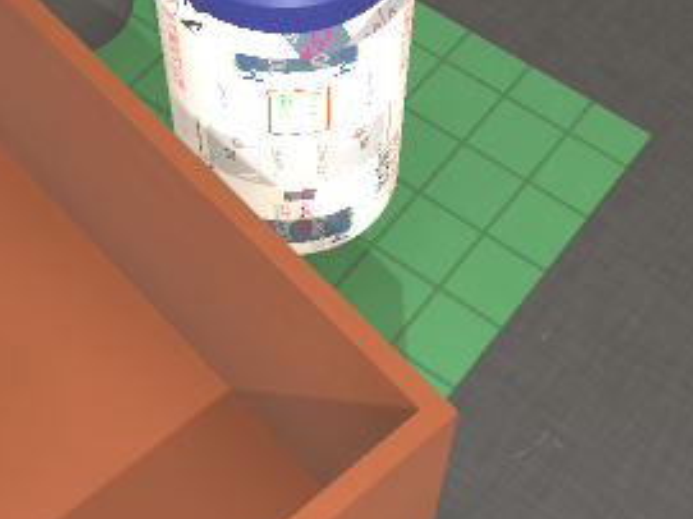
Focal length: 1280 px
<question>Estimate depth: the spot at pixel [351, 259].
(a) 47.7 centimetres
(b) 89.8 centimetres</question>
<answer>(a) 47.7 centimetres</answer>
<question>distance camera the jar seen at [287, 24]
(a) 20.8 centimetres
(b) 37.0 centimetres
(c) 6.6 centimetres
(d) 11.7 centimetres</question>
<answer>(b) 37.0 centimetres</answer>
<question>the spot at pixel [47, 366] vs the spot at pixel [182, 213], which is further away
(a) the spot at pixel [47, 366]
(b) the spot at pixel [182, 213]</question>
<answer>(a) the spot at pixel [47, 366]</answer>
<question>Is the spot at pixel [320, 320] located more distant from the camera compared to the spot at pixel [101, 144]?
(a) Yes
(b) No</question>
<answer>(b) No</answer>
